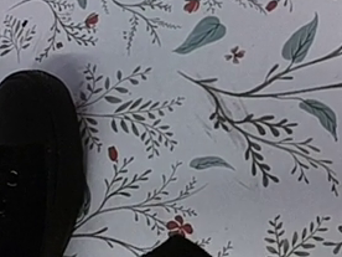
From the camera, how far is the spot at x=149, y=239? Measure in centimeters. ~22.9 centimeters
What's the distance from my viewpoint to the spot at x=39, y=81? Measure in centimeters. ~25.1 centimeters
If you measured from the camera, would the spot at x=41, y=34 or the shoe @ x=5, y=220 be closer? the shoe @ x=5, y=220
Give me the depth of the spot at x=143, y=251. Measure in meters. ~0.228 meters
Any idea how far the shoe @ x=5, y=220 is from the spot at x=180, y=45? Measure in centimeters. ~14.5 centimeters
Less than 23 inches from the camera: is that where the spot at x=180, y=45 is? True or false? true
